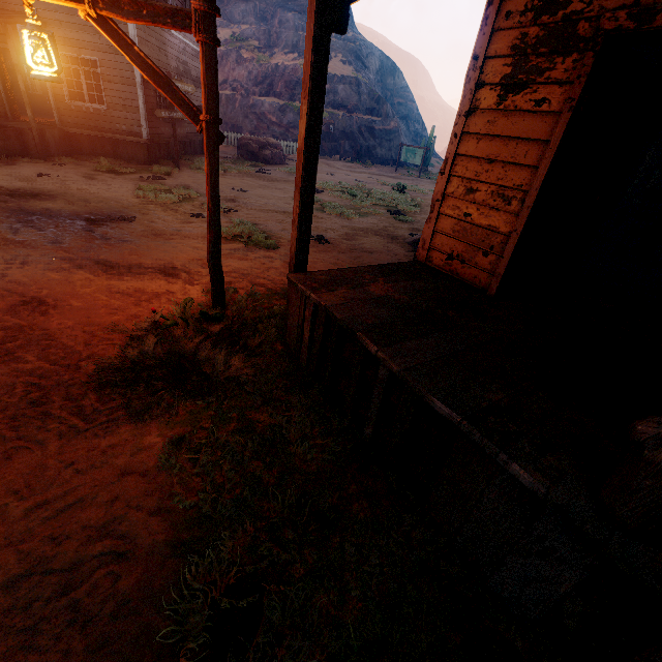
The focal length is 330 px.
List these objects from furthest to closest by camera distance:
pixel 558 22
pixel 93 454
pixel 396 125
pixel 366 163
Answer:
1. pixel 396 125
2. pixel 366 163
3. pixel 558 22
4. pixel 93 454

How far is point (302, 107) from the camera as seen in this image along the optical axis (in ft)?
9.36

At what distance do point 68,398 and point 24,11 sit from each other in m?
15.9

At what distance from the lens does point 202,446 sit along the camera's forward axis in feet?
8.80

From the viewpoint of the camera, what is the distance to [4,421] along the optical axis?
2.65 metres

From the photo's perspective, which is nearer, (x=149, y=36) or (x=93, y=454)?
(x=93, y=454)

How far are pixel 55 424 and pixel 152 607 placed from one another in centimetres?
170

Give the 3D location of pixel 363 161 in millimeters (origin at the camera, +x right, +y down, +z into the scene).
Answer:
(2901, -15057, 29469)

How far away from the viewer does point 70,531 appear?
2049 millimetres

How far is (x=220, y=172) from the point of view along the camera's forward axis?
14414mm

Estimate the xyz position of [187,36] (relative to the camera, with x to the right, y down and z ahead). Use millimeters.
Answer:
(-6932, -14239, 16016)

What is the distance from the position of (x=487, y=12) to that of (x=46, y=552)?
5.52m

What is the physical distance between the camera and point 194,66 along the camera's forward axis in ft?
56.9

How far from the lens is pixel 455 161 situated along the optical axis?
3766 millimetres

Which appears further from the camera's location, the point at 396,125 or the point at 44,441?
the point at 396,125

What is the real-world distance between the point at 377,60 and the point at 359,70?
9.73 meters

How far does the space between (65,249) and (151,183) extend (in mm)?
6703

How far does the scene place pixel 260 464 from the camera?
8.52 feet

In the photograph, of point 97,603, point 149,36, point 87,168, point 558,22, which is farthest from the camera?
point 149,36

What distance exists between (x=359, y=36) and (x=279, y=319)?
5256 cm

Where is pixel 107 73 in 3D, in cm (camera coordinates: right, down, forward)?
(-809, -929, 1196)

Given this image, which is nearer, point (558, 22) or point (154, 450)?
point (154, 450)

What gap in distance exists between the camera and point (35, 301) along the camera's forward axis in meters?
4.19
